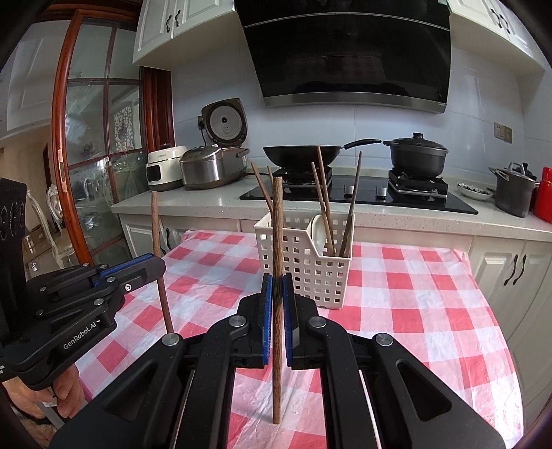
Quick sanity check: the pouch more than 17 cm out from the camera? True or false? not in view
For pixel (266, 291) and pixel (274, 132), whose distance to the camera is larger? pixel (274, 132)
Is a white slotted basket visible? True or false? true
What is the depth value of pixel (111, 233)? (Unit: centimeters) 106.4
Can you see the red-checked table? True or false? true
